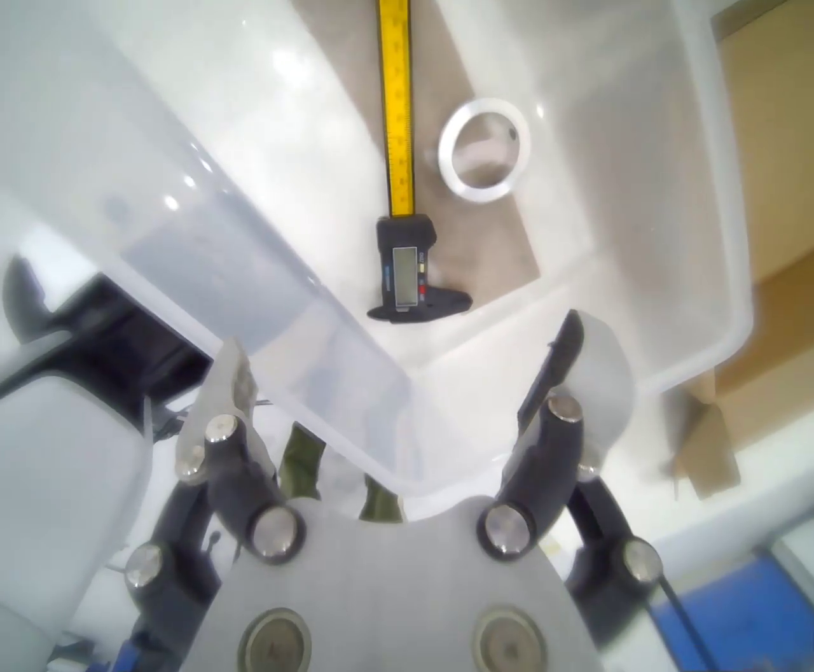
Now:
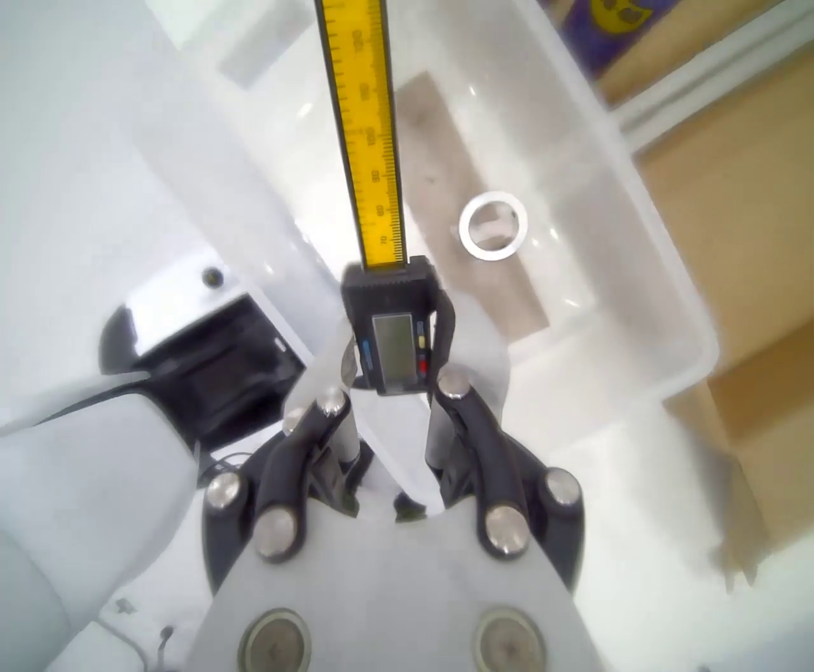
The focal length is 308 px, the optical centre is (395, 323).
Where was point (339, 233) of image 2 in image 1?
[265, 161]
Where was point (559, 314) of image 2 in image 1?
[550, 260]
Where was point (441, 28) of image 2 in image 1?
out of view
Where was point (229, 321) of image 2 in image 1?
hidden
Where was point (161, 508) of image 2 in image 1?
[116, 494]
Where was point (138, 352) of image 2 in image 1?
[51, 308]
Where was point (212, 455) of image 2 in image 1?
[168, 408]
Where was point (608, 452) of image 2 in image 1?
hidden
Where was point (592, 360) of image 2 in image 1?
[580, 310]
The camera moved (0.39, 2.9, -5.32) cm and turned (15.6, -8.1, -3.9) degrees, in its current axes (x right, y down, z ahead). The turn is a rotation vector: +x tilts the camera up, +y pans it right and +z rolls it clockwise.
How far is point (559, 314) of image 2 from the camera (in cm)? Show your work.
Same point in image 1: (550, 260)
Lens distortion: small
Corrected for the turn = (550, 260) rotated by (-15.6, 8.1, 3.9) degrees = (608, 356)
Disparity in x = 608 − 559 = 49 px
Pixels from centre = 608 − 395 = 213 px
Depth = (focal length × move right − pixels from centre × move ahead) ÷ disparity = (308 × 0.39 − 213 × (-5.32)) ÷ 49 = (120.12 − (-1133.16)) ÷ 49 = 1253.28 ÷ 49 = 25.6 cm
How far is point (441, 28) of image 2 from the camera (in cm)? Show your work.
Same point in image 1: out of view, so can't triangulate
Depth by eye ≈ 20.3 cm
